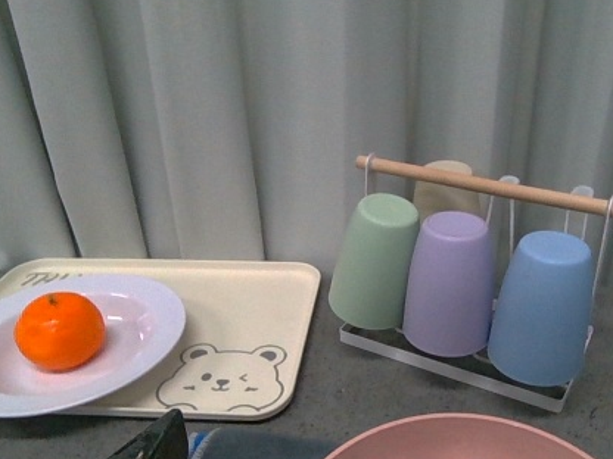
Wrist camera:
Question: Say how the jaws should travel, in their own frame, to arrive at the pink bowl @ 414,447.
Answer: 21 mm to the right, 200 mm down and 197 mm forward.

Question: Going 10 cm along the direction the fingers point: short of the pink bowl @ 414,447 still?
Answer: Yep.

